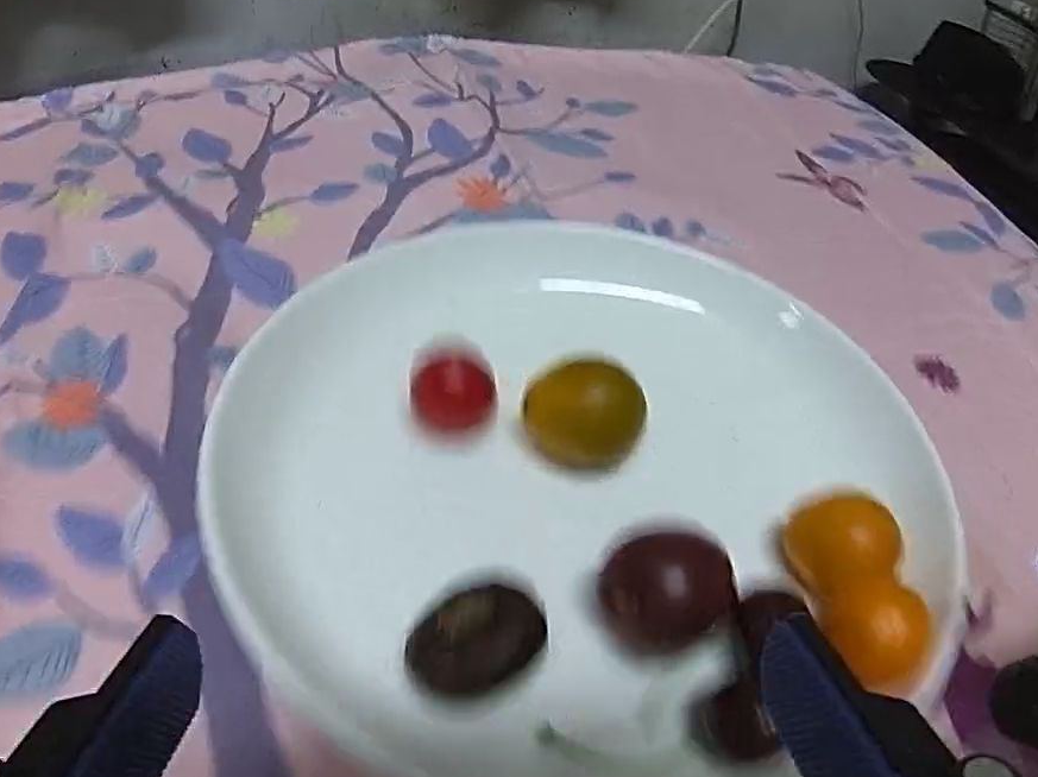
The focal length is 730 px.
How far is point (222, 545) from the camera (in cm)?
18.8
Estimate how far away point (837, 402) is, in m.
0.273
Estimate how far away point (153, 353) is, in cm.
27.7
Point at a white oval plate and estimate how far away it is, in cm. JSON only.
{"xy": [341, 522], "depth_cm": 23.0}
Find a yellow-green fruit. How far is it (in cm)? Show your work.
Location: (585, 414)
Endpoints: (522, 414), (646, 414)
Apparent span = 646 - 522 = 124 px
Real span ~ 4.1 cm
Depth = focal length * real span / apparent span = 730 * 4.1 / 124 = 24.1 cm
